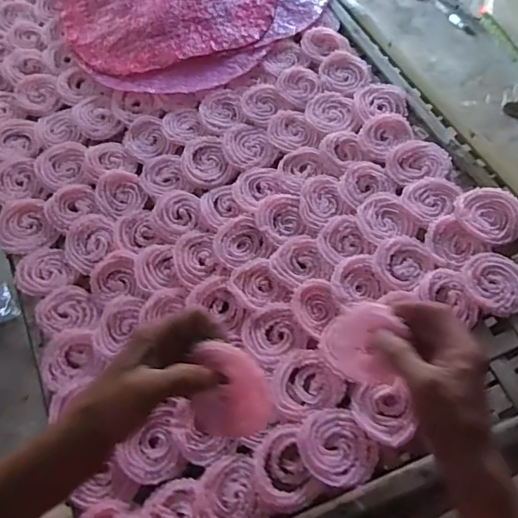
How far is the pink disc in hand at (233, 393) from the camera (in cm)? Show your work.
Endpoints: (228, 343), (228, 438)
Physical size ≈ 7.3 cm
Apparent size = 438 − 343 = 95 px
Focal length ≈ 460 px
Depth = focal length × physical size ÷ apparent size = 460 × 7.3 ÷ 95 = 35.3 cm
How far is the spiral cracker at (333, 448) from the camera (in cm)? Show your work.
Endpoints: (297, 447), (378, 448)
Physical size ≈ 8.4 cm
Apparent size = √((378 − 297)² + (448 − 447)²) = 81 px
Depth = focal length × physical size ÷ apparent size = 460 × 8.4 ÷ 81 = 47.7 cm
